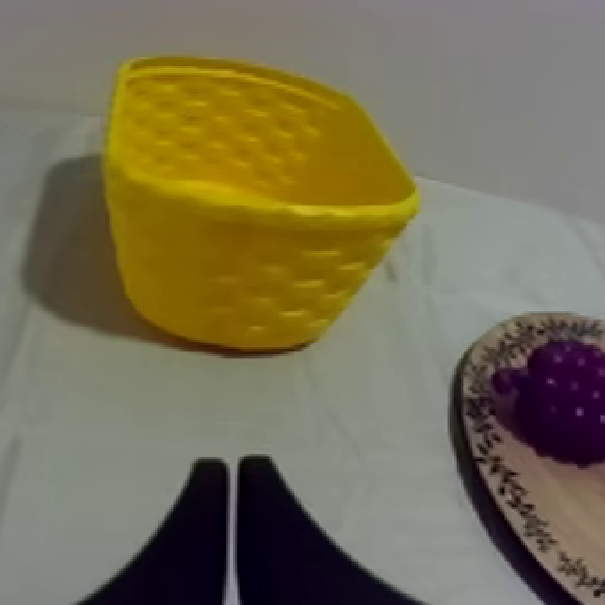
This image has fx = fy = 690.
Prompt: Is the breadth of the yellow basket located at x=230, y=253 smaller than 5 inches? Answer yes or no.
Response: No

